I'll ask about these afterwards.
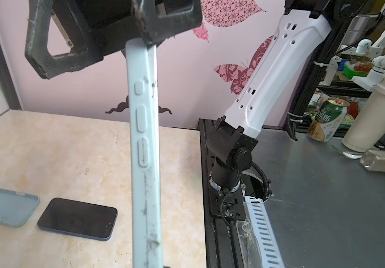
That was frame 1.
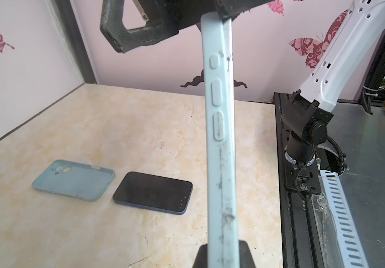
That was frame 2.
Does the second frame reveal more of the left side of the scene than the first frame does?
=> yes
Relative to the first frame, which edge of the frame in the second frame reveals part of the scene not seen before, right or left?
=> left
